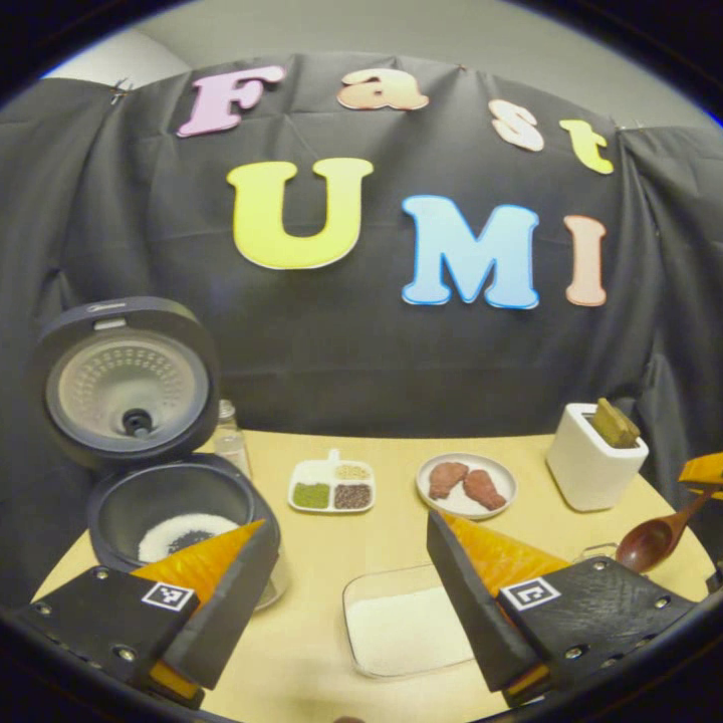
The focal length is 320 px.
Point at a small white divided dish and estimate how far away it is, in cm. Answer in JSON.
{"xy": [333, 473], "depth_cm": 65.8}
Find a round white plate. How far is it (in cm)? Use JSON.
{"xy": [458, 505], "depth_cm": 54.7}
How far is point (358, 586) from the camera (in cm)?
37.6
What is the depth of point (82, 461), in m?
0.326
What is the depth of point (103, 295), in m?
0.704
